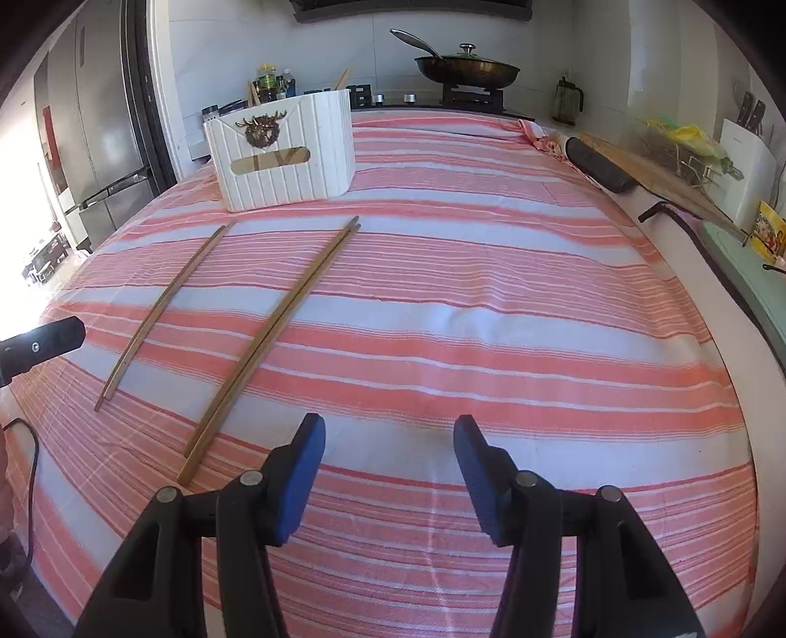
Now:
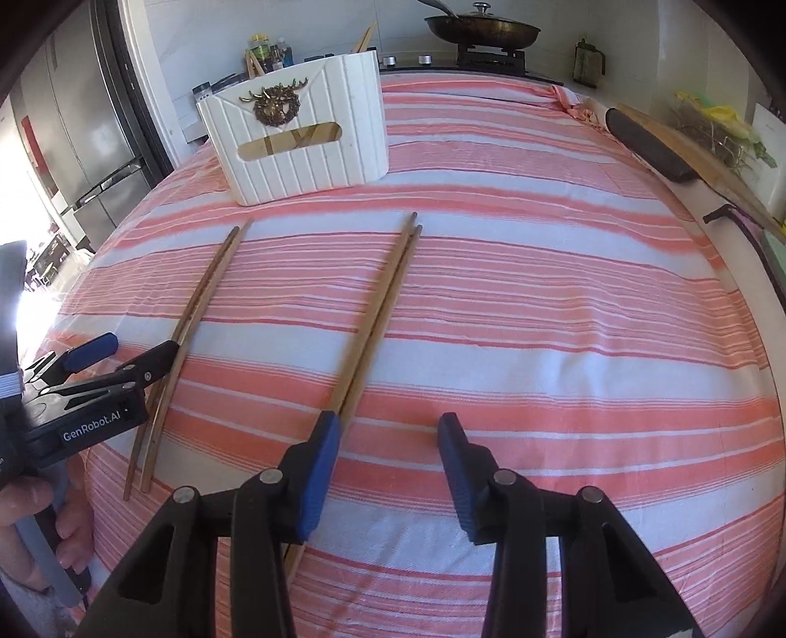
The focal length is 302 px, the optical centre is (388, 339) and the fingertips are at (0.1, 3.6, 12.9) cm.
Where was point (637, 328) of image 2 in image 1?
[540, 296]
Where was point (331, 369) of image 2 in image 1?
[265, 312]
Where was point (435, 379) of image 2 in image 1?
[340, 319]
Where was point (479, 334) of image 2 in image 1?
[384, 293]
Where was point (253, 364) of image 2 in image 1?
[214, 310]
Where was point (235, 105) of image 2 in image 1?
[231, 128]
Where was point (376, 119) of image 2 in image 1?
[338, 146]
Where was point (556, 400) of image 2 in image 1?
[440, 338]
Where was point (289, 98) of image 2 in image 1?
[272, 126]
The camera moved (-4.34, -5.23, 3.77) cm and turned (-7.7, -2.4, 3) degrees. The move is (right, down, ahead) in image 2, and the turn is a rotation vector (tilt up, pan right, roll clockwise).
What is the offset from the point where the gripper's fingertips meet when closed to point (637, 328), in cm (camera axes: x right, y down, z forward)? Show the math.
Same point in image 1: (540, 296)
Lens distortion: significant, but it mostly cancels in the depth
Without the rotation = (540, 296) rotated by (7.7, 2.4, -3) degrees = (558, 243)
Shift in y = 243 - 328 = -85 px
Pixels from centre = 243 - 339 = -96 px
Depth = (focal length * move down - pixels from centre * move ahead) / shift = (302 * (-5.23) - (-96) * 3.77) / (-85) = (-1579.46 - (-361.92)) / (-85) = -1217.54 / (-85) = 14.3 cm
Right of the camera: about 15.9 cm
Down from the camera: about -0.7 cm
From the fingertips = (right, down, depth) - fingertips = (15.9, -0.7, 14.3) - (0.1, 3.6, 12.9) = (15.8, -4.3, 1.4) cm
Would the fingertips close on that exact spot? no
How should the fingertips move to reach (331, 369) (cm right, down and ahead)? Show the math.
Same point in image 1: (265, 312)
Lens distortion: small
Without the rotation = (265, 312) rotated by (7.7, 2.4, -3) degrees = (275, 277)
Shift in y = 277 - 369 = -92 px
Pixels from centre = 277 - 339 = -62 px
Depth = (focal length * move down - pixels from centre * move ahead) / shift = (302 * (-5.23) - (-62) * 3.77) / (-92) = (-1579.46 - (-233.74)) / (-92) = -1345.72 / (-92) = 14.6 cm
Right of the camera = (x - centre x) * depth / focal length = (331 - 388) * 14.6 / 302 = -2.8 cm
Down from the camera = (y - centre y) * depth / focal length = (369 - 339) * 14.6 / 302 = 1.5 cm
From the fingertips = (right, down, depth) - fingertips = (-2.8, 1.5, 14.6) - (0.1, 3.6, 12.9) = (-2.9, -2.1, 1.7) cm
Would the fingertips close on that exact spot? no
